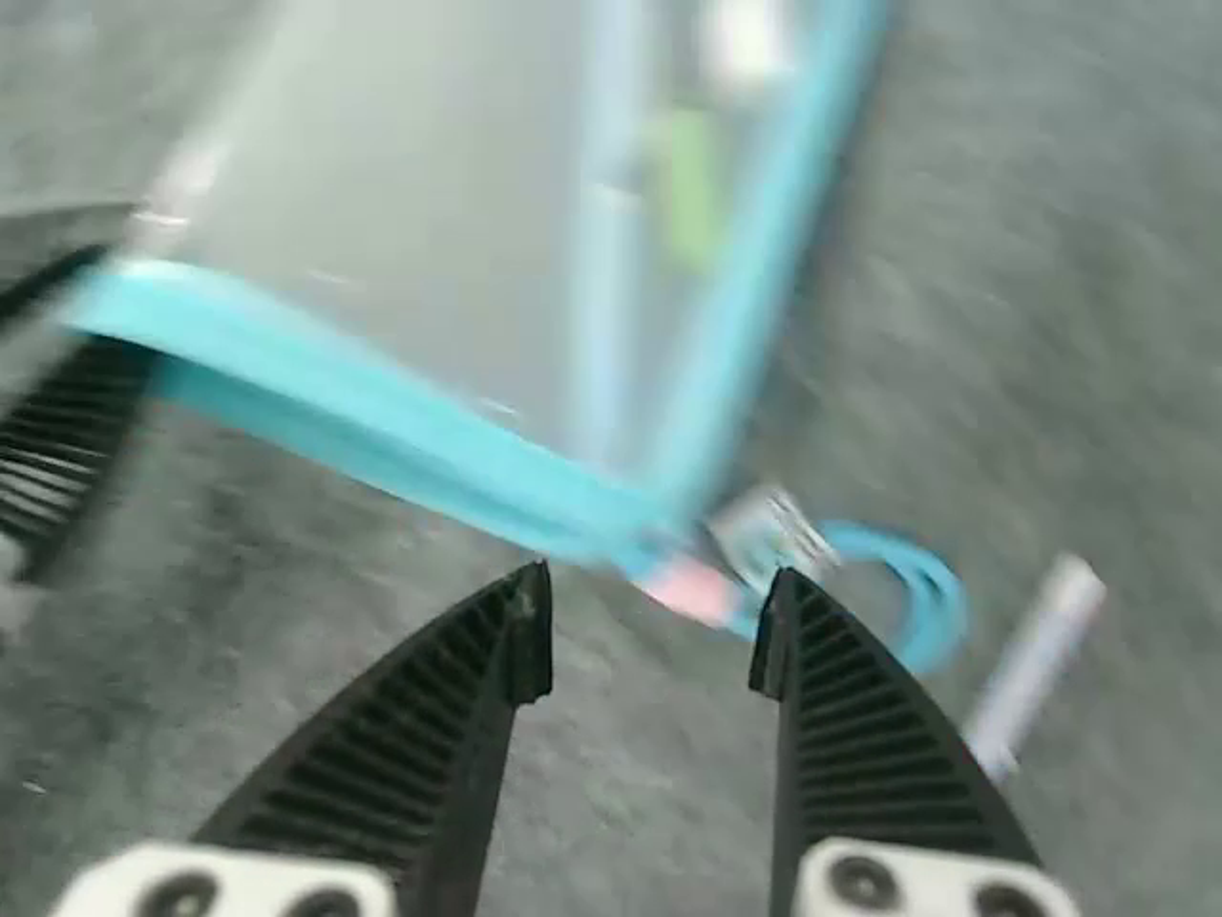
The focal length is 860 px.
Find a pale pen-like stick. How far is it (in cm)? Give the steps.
Pixel: (1033, 660)
Opposite edges: (1003, 652), (1057, 681)
Size in pixels = √((1057 - 1003)² + (681 - 652)²) = 61 px
True size ≈ 2.1 cm
Depth = focal length × true size / size in pixels = 860 × 2.1 / 61 = 29.6 cm
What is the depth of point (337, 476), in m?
0.261
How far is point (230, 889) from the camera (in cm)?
6.9
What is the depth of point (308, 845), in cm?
7.8
